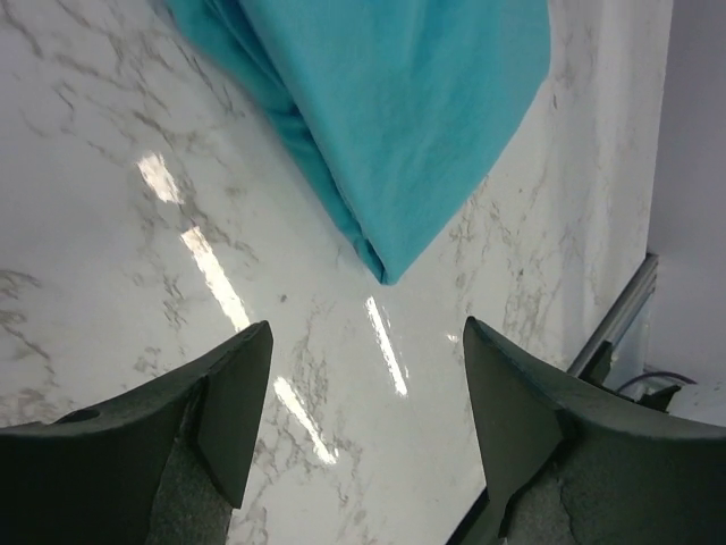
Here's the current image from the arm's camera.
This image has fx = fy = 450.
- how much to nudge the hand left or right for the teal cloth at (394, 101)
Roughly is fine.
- right: 13 millimetres
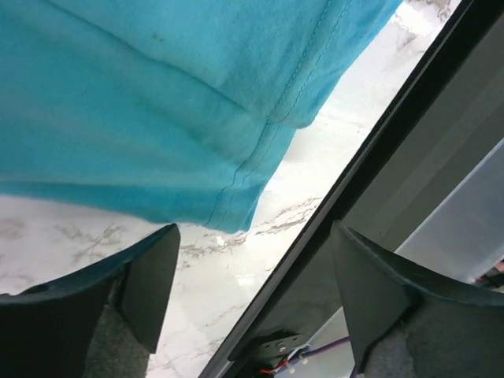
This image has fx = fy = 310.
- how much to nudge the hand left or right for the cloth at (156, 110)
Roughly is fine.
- left: 34 millimetres
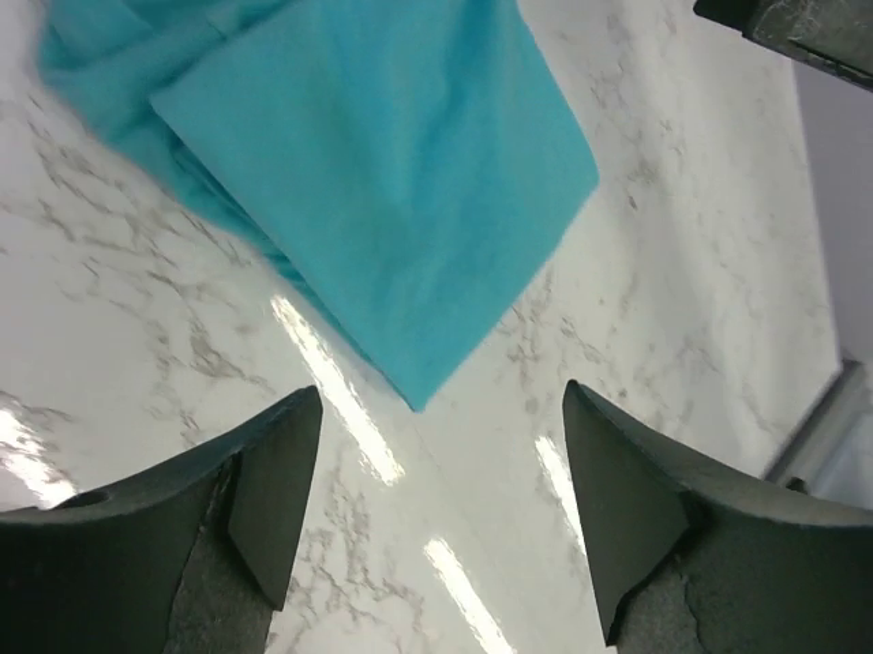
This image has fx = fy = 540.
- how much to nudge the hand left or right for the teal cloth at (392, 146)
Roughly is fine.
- left: 24 millimetres
